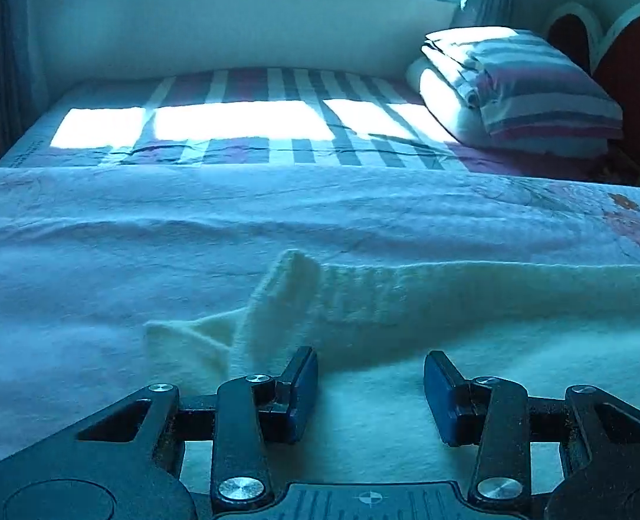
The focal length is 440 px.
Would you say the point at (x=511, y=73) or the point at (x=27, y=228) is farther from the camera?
The point at (x=511, y=73).
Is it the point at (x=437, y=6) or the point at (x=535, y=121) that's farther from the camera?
The point at (x=437, y=6).
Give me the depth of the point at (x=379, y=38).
159.4 centimeters.
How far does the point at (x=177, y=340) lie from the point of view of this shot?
16.9 centimeters.
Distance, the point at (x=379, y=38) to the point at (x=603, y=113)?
92.7 centimeters.
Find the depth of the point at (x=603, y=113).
103.6 centimeters.
